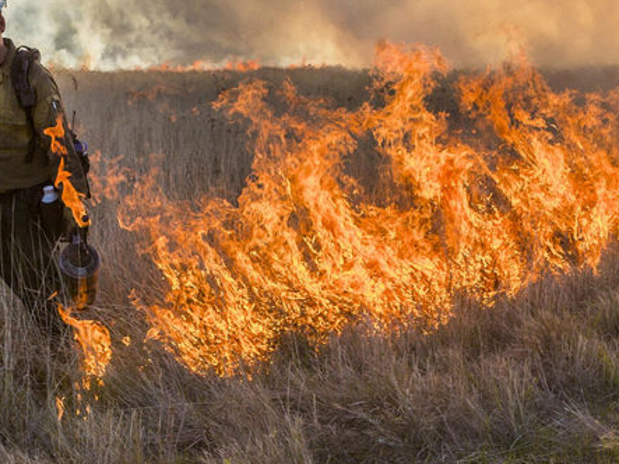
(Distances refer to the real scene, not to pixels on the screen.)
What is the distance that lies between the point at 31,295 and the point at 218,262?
1374mm

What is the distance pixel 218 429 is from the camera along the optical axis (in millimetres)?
3425

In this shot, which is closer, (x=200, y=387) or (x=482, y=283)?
(x=200, y=387)

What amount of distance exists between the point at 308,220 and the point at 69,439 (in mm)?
3034

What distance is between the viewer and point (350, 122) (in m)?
6.62

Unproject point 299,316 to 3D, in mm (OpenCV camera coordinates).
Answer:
(-57, 520, 4498)

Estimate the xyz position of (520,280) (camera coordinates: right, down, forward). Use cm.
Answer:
(151, 35, 520)

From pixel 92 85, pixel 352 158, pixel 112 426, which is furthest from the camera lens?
pixel 92 85

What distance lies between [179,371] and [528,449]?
1849 mm

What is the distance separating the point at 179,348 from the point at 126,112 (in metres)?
8.85

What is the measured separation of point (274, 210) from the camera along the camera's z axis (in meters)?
5.28

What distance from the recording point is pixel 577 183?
6692 mm

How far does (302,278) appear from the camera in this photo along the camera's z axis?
15.8 feet

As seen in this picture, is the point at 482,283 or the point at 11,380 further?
the point at 482,283

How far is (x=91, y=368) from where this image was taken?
3905mm

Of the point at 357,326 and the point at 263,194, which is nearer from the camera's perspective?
the point at 357,326

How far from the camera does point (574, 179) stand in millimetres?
6752

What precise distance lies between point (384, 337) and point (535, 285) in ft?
4.49

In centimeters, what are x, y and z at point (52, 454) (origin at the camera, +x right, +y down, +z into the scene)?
(-115, 100, 331)

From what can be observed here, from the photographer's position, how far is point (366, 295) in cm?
471

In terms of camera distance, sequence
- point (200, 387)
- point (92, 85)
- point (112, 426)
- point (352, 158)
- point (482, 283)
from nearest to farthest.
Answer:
1. point (112, 426)
2. point (200, 387)
3. point (482, 283)
4. point (352, 158)
5. point (92, 85)

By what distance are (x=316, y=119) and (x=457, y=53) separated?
378 inches

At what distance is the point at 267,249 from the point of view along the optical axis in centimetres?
528
